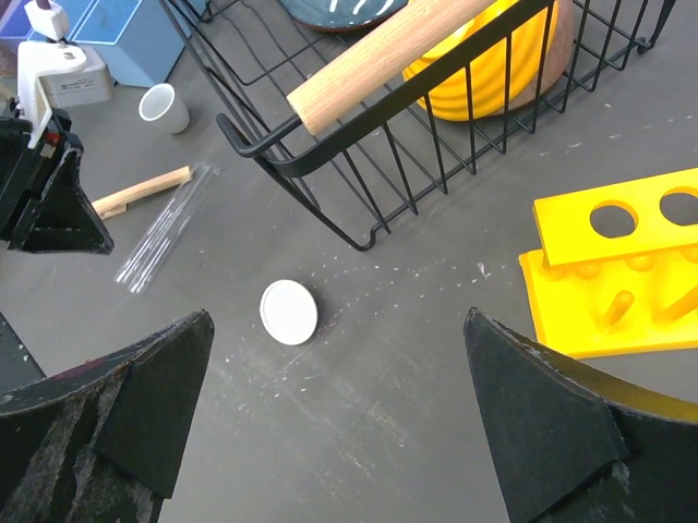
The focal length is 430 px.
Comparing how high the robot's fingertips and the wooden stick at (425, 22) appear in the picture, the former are lower.
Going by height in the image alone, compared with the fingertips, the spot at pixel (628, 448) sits lower.
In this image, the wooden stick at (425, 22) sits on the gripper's right.
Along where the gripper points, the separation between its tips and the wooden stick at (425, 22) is 9.1 centimetres.
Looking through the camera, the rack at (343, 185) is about 38.3 centimetres away.
